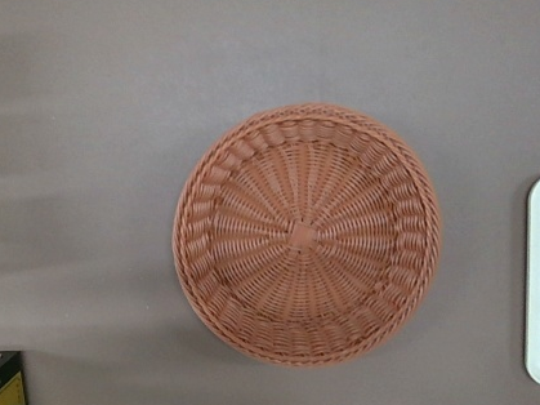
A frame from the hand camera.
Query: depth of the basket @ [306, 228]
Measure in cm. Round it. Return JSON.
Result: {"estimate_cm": 59}
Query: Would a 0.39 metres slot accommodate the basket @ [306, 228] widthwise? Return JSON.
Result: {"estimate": true}
